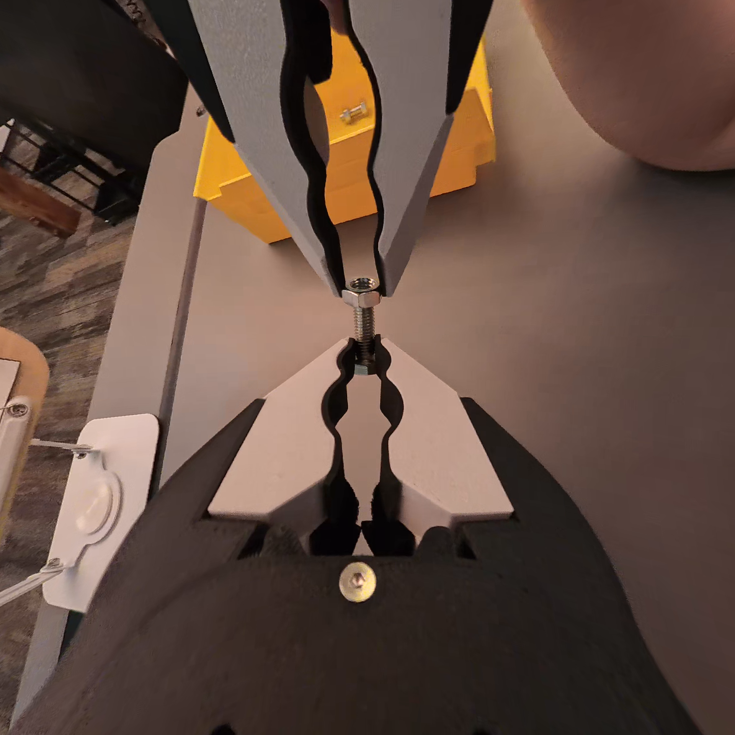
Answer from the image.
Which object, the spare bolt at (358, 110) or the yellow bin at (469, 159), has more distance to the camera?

I'd go with the spare bolt.

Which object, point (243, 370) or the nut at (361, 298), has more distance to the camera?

I'd go with point (243, 370).

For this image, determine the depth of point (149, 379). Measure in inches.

The depth is 17 in.

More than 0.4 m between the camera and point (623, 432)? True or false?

False

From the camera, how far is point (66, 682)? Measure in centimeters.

I'd estimate 4 cm.

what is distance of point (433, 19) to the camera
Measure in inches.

The depth is 3 in.

